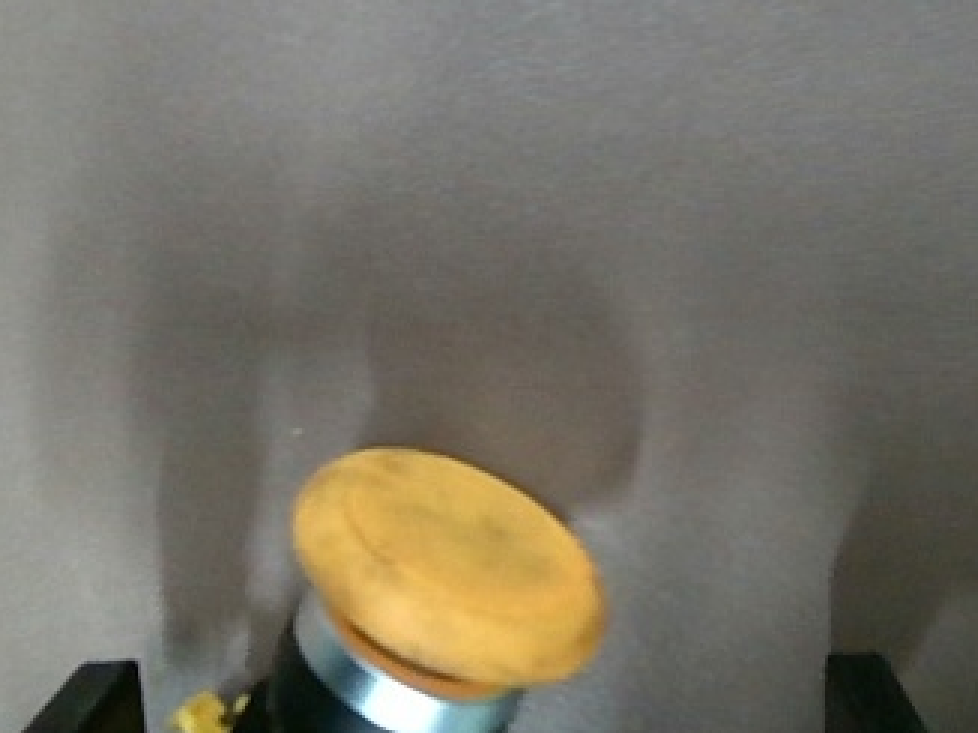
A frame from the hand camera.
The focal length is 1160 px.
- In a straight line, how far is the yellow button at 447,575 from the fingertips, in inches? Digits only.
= 1.9
